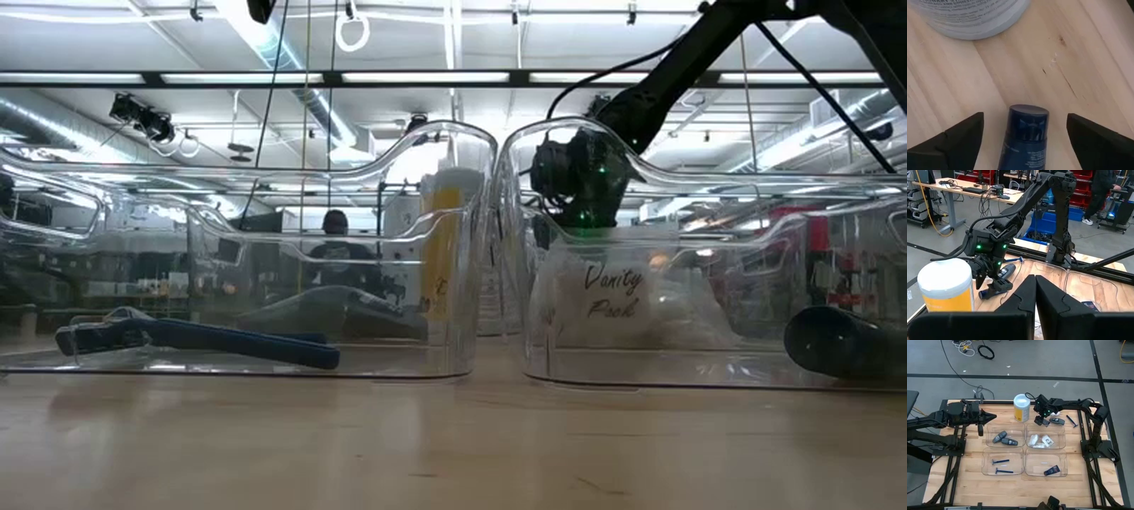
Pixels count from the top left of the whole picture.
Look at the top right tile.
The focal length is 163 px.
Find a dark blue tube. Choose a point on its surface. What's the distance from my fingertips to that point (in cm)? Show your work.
Where the fingertips would meet: pixel (1028, 118), depth ≈ 10.9 cm
Dark blue tube: pixel (1024, 142), depth ≈ 10.5 cm
Ahead = object depth - fingertip depth = 10.5 - 10.9 = -0.4 cm
Right of the fingertips ≈ -0.3 cm
Down from the fingertips ≈ 1.5 cm
Straight-line distance = sqrt(ahead^2 + right^2 + down^2) = sqrt((-0.4)^2 + (-0.3)^2 + 1.5^2) = 1.6 cm
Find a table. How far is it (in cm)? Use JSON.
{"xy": [1094, 59], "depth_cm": 13.1}
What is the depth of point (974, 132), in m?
0.086
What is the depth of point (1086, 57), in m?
0.131
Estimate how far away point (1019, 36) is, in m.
0.131
